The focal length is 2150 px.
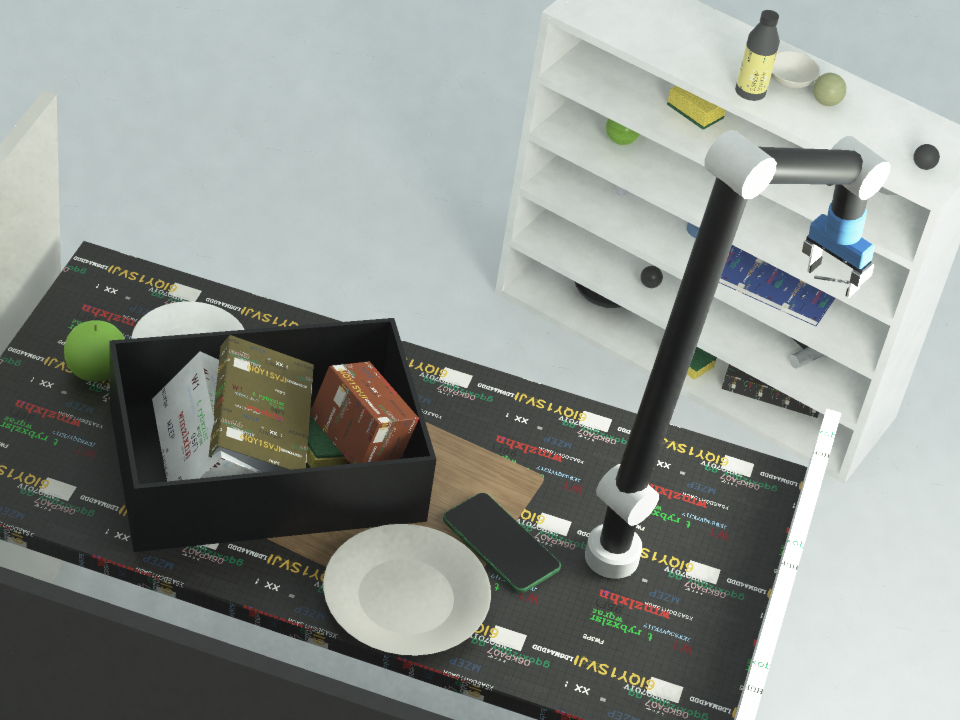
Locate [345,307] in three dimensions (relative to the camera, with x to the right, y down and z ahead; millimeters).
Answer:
(-260, -101, 4147)

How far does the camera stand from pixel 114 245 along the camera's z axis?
4.19 metres

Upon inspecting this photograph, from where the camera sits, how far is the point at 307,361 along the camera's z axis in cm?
289.9

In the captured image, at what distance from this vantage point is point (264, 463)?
8.845ft

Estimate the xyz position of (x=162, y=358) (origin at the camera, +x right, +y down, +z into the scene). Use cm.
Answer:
(-41.8, -0.2, 283.1)

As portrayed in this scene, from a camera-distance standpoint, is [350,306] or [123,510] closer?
[123,510]

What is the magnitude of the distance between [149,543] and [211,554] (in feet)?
0.26

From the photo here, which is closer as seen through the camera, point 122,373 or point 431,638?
point 431,638

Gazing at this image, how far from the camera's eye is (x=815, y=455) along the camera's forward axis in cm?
282.0

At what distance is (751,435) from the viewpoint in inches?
158.65

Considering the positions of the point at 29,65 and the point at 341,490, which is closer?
the point at 341,490

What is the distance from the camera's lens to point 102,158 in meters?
4.38

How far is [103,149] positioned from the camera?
14.419ft

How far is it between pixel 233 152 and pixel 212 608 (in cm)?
191.1

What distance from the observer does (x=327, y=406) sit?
2.77 m

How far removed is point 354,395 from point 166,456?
0.845 ft

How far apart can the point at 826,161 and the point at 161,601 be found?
5.179 feet
